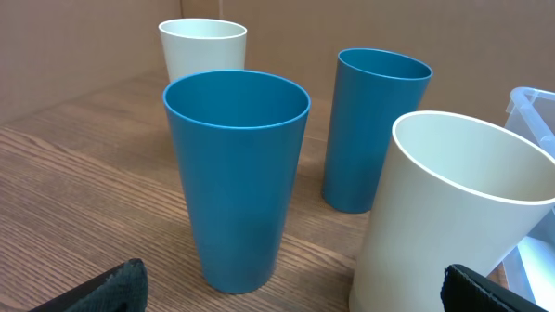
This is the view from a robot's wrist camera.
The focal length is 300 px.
### Someone who gets it right says the light blue cup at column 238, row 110 is on which side of the gripper in the camera view, left or right?
left

### From the camera's view, to which side is the gripper displaced from the light blue cup, right or left?
right

